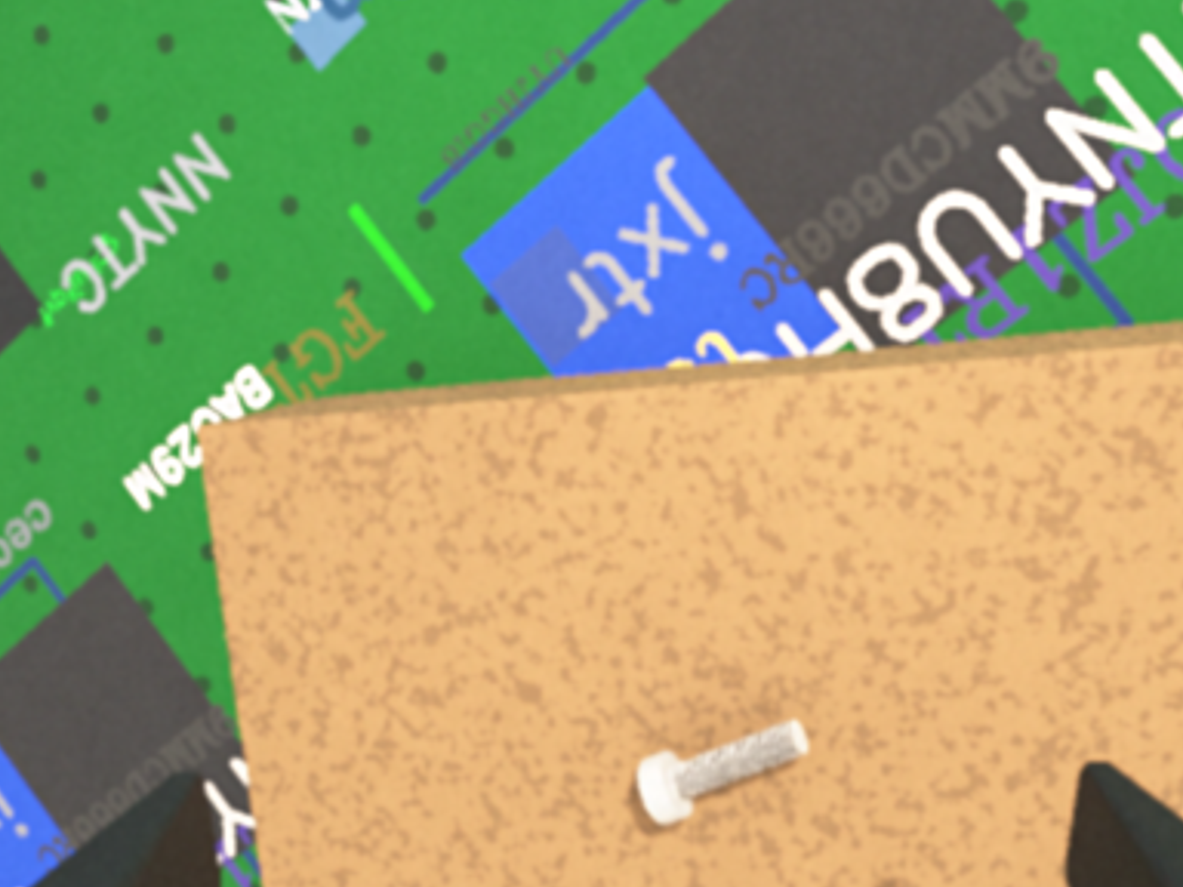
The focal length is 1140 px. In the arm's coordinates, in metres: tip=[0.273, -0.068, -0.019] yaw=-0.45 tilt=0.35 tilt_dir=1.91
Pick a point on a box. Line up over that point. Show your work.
Box: at (842, 602)
Where the gripper would land: (743, 632)
Error right in the picture ≈ 0.017 m
Error up in the picture ≈ 0.007 m
Picture right, in the arm's axes = (cos(yaw), sin(yaw)) = (cos(-0.45), sin(-0.45)) = (0.900, -0.435)
Picture up, in the arm's axes = (-sin(yaw), cos(yaw)) = (0.435, 0.900)
Move = error right · picture right + error up · picture up = 0.017 · (0.900, -0.435) + 0.007 · (0.435, 0.900) = (0.018, -0.001) m
Target = tip + move = (0.273, -0.068) + (0.018, -0.001) = (0.291, -0.069) m
Distance to move = √(0.018² + (-0.001)²) = 0.018 m
Lined up to begin with (within 0.02 m)? 0.018 < 0.02, so yes
